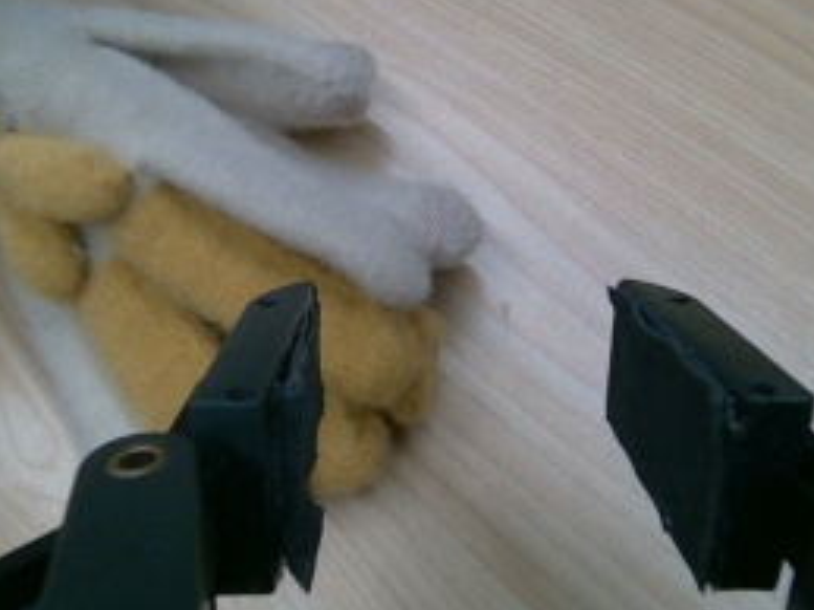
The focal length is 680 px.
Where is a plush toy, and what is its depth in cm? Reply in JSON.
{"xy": [95, 121], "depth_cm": 14.5}
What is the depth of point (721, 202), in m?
0.179
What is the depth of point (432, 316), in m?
0.158
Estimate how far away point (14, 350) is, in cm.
17.5
